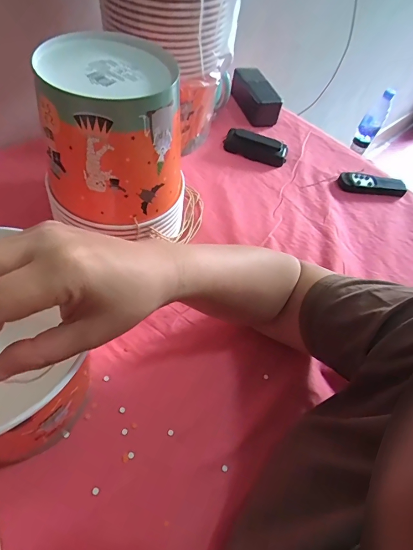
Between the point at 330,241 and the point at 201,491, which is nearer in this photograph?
the point at 201,491

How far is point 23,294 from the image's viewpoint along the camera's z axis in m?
0.162

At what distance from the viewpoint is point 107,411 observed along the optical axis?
34.0cm

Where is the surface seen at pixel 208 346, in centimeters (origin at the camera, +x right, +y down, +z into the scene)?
(0.2, 7.8, 39.0)

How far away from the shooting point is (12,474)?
29.0cm

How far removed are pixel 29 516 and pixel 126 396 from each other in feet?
0.378

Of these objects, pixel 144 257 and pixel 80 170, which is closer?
pixel 144 257

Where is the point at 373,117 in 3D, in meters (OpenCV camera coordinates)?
(0.578, -0.544, 1.236)

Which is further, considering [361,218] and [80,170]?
[361,218]

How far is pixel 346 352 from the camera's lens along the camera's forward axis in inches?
11.67

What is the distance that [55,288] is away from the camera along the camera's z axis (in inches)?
6.62

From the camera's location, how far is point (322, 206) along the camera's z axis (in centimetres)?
56.0

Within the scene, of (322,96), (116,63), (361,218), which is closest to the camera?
(116,63)

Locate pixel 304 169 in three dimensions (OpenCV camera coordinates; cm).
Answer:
(17.1, -18.4, 62.3)

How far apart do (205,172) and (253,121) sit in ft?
0.707

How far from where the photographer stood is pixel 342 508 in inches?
9.13

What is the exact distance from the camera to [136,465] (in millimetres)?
319

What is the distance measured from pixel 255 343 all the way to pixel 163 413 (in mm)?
123

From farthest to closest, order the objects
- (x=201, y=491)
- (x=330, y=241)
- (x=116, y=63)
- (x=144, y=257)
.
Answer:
(x=330, y=241) → (x=116, y=63) → (x=201, y=491) → (x=144, y=257)

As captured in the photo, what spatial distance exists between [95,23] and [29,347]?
1.511 feet

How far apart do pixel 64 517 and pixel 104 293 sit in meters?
0.217

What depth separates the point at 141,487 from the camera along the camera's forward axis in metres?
0.311

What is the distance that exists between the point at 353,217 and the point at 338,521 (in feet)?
1.459
